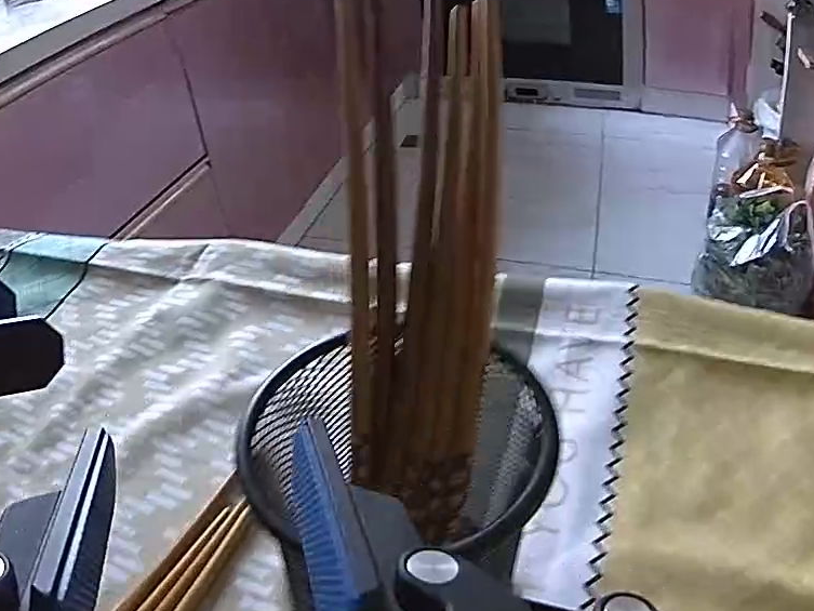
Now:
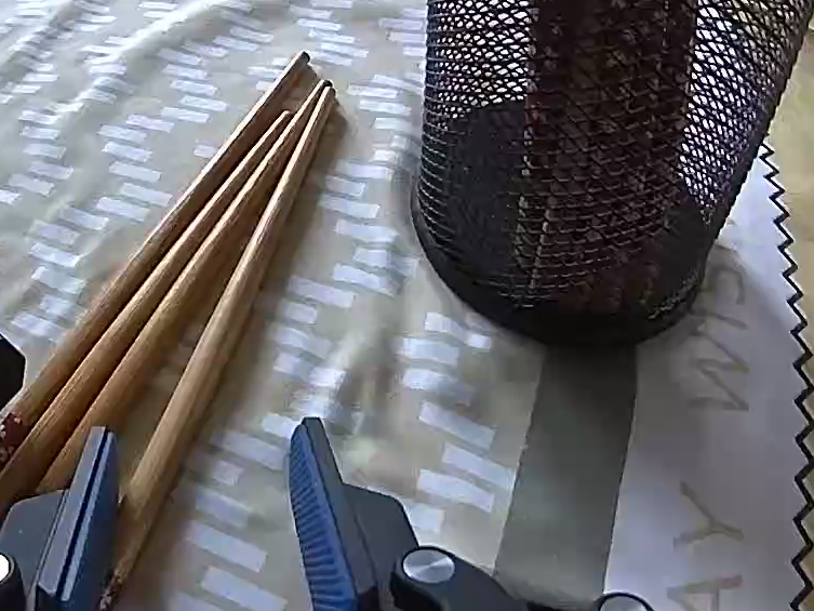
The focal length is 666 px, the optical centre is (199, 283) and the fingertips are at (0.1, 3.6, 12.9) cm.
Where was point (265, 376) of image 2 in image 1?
out of view
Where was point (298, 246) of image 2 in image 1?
out of view
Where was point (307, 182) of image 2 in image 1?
[226, 567]
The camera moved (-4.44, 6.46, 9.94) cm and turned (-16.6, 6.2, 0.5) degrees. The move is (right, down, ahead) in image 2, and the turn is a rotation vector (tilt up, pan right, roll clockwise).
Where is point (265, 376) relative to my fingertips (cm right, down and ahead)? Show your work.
Same point in image 1: out of view, so can't triangulate
Depth by eye ≈ 14.1 cm
Right of the camera = (x - centre x) × depth / focal length = (265 - 199) × 14.1 / 666 = 1.4 cm
Down from the camera = (y - centre y) × depth / focal length = (376 - 283) × 14.1 / 666 = 2.0 cm
From the fingertips = (right, down, depth) - fingertips = (1.4, 2.0, 14.1) - (0.1, 3.6, 12.9) = (1.3, -1.6, 1.2) cm
Between the fingers? no
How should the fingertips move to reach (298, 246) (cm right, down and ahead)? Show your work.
Same point in image 1: out of view, so can't triangulate
Depth by eye ≈ 16.2 cm
Right of the camera = (x - centre x) × depth / focal length = (298 - 199) × 16.2 / 666 = 2.4 cm
Down from the camera = (y - centre y) × depth / focal length = (246 - 283) × 16.2 / 666 = -0.9 cm
From the fingertips = (right, down, depth) - fingertips = (2.4, -0.9, 16.2) - (0.1, 3.6, 12.9) = (2.3, -4.5, 3.3) cm
Between the fingers? no
